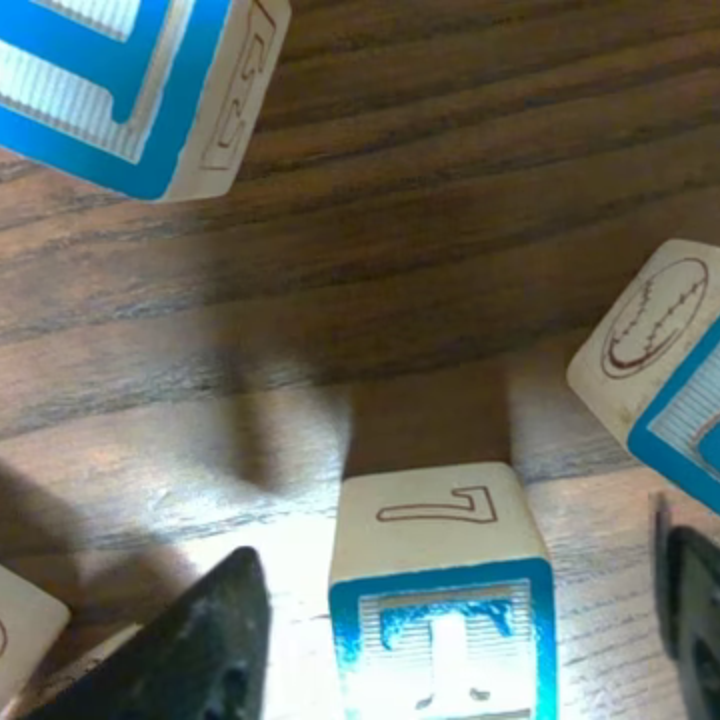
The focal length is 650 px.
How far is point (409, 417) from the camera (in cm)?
11.2
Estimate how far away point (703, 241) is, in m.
0.109
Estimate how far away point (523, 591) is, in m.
0.087
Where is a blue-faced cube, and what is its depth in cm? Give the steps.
Position in the image: (441, 577)
Opposite edges: (328, 602), (552, 588)
Size in the image = sqrt((552 - 328)^2 + (602 - 588)^2) = 224 px
Actual size: about 3.0 cm
Depth = focal length * actual size / size in the image = 650 * 3.0 / 224 = 8.7 cm
